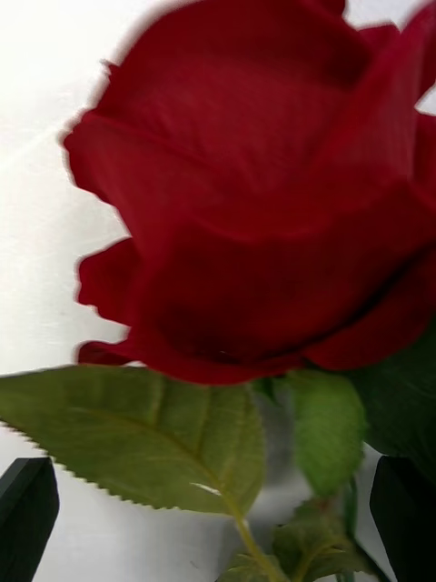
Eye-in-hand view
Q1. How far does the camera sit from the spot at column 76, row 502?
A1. I'd estimate 13.5 cm.

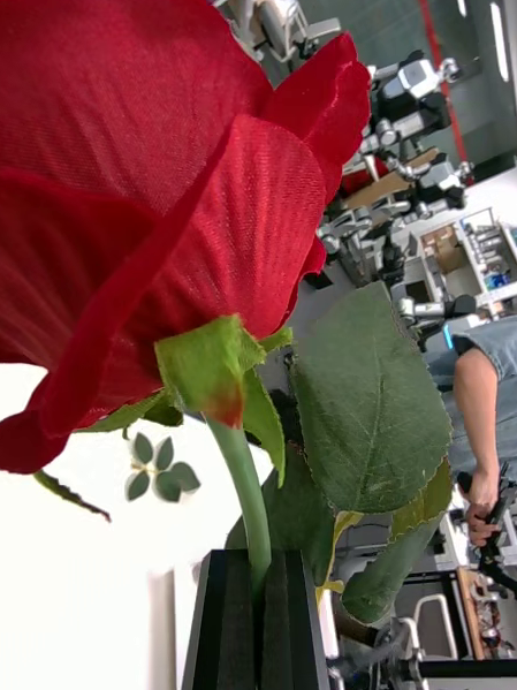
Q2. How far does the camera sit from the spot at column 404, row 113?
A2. I'd estimate 228.7 cm.

